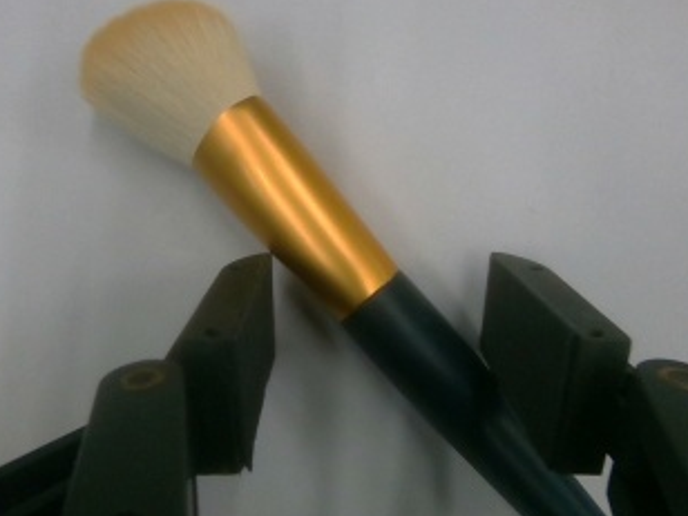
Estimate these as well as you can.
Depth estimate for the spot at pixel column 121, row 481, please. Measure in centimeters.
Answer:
4.8 cm
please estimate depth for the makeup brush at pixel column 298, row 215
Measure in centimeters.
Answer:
8.5 cm
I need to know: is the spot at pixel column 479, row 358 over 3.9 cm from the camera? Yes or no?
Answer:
yes
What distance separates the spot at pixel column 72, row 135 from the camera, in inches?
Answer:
4.6 in
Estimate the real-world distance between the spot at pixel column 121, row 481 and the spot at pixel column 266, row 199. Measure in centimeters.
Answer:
5.0 cm
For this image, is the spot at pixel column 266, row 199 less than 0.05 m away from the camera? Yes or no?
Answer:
no
